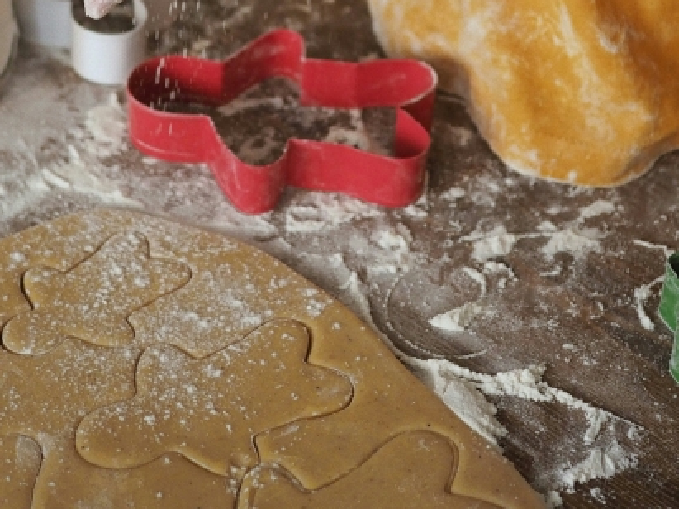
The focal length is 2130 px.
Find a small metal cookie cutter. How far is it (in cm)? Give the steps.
Location: (298, 151)
Edge pixels: (129, 104), (430, 137)
Span in the image = sqrt((430 - 129)^2 + (137 - 104)^2) = 303 px
Physical span: about 11.0 cm
Depth = focal length * physical span / span in the image = 2130 * 11.0 / 303 = 77.3 cm
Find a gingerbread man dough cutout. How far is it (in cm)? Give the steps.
Location: (215, 404)
Edge pixels: (76, 443), (347, 377)
Span in the image = sqrt((347 - 76)^2 + (443 - 377)^2) = 279 px
Physical span: about 8.8 cm
Depth = focal length * physical span / span in the image = 2130 * 8.8 / 279 = 67.2 cm
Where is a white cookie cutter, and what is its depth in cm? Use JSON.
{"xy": [58, 12], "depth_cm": 82.4}
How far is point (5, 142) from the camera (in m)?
0.778
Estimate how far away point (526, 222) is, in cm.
75.6
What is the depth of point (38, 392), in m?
0.671
